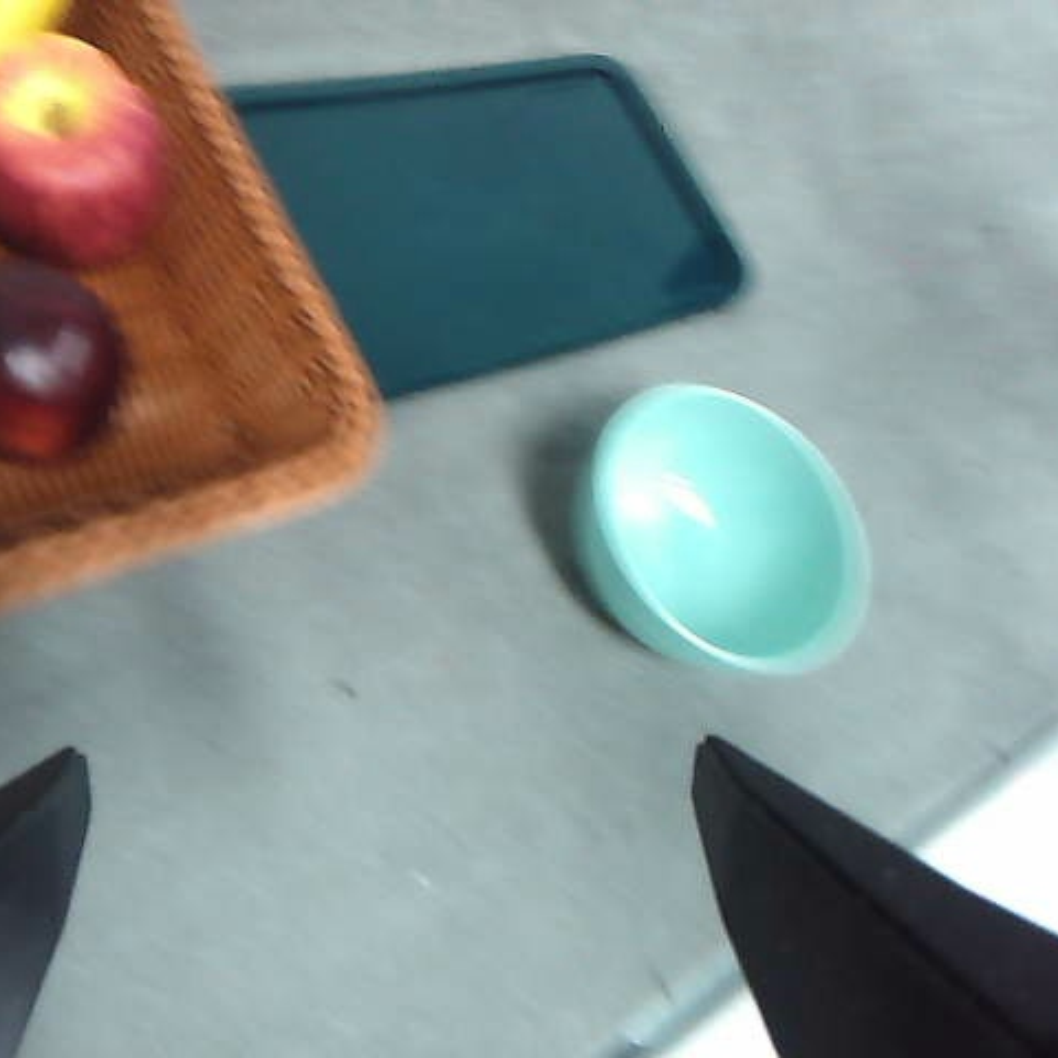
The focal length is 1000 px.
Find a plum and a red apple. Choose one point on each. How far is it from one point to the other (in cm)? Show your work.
Plum: pixel (31, 360), depth ≈ 30.9 cm
Red apple: pixel (65, 150), depth ≈ 33.6 cm
Gap in the image plane ≈ 7.5 cm
Depth gap = 33.6 - 30.9 = 2.7 cm
Distance = √(gap in the image plane² + depth gap²) = √(7.5² + 2.7²) = 8.0 cm
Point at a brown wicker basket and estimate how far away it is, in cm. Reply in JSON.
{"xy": [272, 331], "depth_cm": 37.0}
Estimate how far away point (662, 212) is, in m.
0.537
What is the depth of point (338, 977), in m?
0.337
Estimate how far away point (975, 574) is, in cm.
51.6
